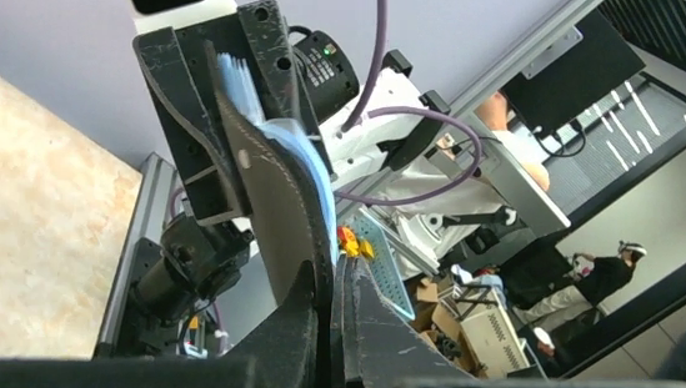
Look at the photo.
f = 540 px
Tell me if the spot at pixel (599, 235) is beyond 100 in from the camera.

yes

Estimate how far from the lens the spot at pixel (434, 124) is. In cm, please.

58.0

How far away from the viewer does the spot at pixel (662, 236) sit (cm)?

426.4

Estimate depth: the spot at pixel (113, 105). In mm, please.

792

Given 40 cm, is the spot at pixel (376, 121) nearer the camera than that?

no

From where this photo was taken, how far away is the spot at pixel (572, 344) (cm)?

423.1

